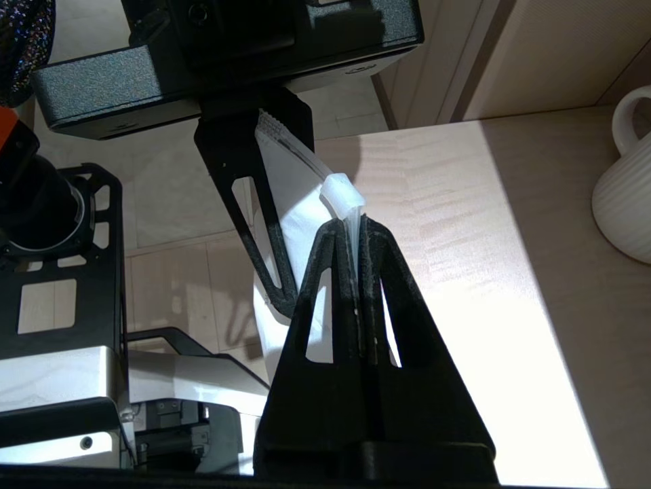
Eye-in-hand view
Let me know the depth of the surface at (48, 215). 444 mm
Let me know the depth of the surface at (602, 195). 343 mm
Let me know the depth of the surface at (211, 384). 798 mm
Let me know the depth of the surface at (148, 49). 142 mm
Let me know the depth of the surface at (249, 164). 166 mm
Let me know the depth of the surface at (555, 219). 356 mm
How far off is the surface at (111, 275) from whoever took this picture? 486 mm
